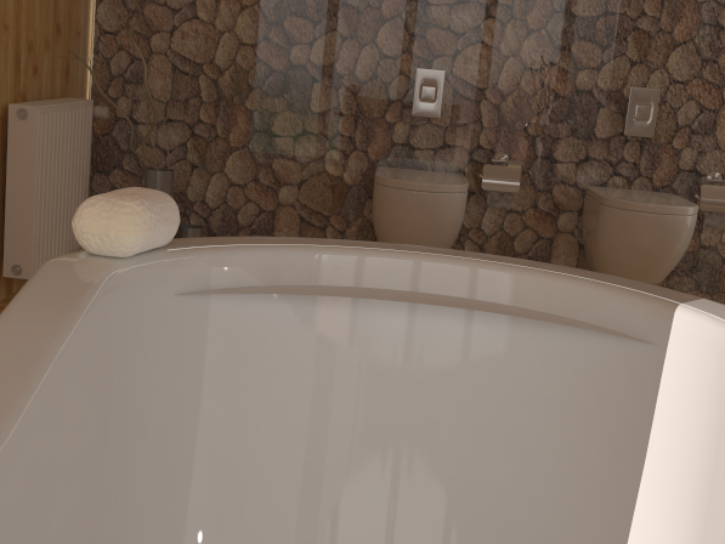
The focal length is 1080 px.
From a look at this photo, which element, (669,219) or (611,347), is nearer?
(611,347)

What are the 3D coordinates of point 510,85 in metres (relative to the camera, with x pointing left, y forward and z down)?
(-0.61, 4.51, -0.78)

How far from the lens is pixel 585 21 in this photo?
175 inches

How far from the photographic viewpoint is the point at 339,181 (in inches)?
181

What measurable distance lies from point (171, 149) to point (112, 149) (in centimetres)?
26

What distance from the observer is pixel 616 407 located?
138 cm

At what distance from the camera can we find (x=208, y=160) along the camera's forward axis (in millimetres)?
4608

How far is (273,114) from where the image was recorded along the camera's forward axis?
15.0 feet

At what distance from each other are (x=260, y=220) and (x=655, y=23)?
182 centimetres

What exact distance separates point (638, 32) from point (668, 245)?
930 millimetres

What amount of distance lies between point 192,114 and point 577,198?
1671 mm

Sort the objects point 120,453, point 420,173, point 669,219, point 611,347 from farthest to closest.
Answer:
point 420,173, point 669,219, point 611,347, point 120,453

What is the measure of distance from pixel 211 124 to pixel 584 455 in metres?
3.41

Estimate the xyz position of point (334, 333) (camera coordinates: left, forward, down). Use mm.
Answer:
(39, 1488, 85)

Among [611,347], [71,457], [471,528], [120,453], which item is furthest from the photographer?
[471,528]

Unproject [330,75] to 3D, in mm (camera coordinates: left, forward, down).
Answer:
(134, 4521, -825)

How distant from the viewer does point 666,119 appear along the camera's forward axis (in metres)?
4.51

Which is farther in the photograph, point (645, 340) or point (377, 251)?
point (377, 251)

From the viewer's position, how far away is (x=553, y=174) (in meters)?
4.57

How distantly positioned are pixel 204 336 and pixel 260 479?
218 millimetres

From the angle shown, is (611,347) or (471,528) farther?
(471,528)

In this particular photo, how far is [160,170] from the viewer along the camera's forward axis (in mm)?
4318

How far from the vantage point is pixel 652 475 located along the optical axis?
132 centimetres
